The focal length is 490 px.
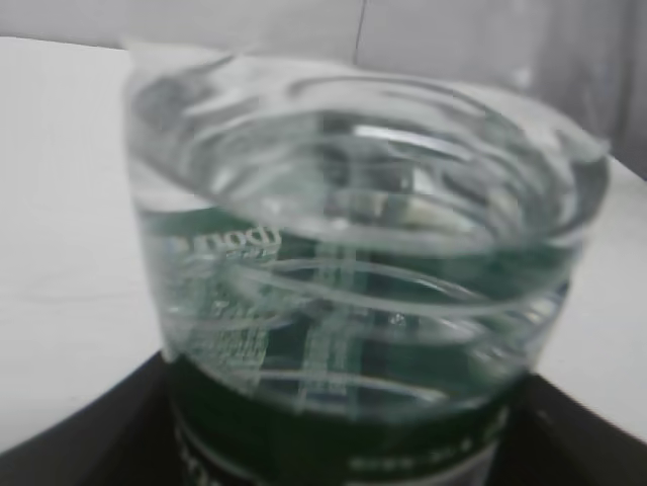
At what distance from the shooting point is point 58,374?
0.415 ft

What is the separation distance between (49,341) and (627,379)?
186mm

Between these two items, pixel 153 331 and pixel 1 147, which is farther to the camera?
pixel 1 147

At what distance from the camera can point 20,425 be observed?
0.369 ft

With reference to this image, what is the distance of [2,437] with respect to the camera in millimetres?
109

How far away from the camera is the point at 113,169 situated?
0.730 feet

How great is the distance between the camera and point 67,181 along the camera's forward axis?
206mm

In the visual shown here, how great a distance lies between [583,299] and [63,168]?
22.9cm

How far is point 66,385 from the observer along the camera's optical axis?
12.4 cm

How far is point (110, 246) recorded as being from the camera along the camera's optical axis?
17.6 centimetres

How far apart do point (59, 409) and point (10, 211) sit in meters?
0.094

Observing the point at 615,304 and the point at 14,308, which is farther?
the point at 615,304

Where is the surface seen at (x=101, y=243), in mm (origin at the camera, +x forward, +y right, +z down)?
(176, -79, 5)

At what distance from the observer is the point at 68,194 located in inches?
7.79

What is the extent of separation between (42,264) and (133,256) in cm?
2.7

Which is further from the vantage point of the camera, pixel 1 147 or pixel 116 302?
pixel 1 147

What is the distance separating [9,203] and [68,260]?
0.141 feet

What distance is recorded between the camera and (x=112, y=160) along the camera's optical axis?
22.9 cm

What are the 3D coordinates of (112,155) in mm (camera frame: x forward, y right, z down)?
(233, -100, -34)

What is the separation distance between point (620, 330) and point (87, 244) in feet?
0.671

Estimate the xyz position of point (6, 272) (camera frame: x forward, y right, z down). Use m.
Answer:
(0.153, -0.098, 0.013)
